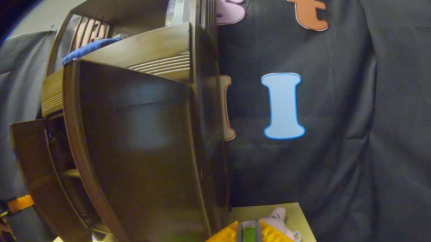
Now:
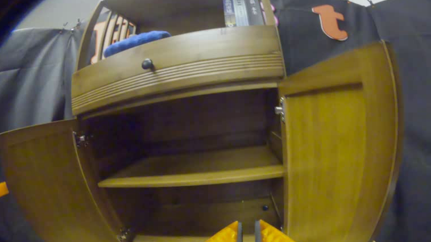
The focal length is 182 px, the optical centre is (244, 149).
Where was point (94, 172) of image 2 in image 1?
[59, 164]
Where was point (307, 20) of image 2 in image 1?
[279, 9]
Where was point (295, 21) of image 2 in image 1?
[265, 12]
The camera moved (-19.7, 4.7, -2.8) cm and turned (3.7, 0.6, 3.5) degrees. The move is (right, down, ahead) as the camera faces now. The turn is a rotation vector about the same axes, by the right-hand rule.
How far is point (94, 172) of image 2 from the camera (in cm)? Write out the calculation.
Same point in image 1: (59, 164)
Lens distortion: too large to triangulate
Depth by eye ≈ 40.3 cm
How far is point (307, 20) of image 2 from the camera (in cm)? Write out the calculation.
Same point in image 1: (279, 9)
Lens distortion: too large to triangulate
Depth by eye ≈ 62.9 cm
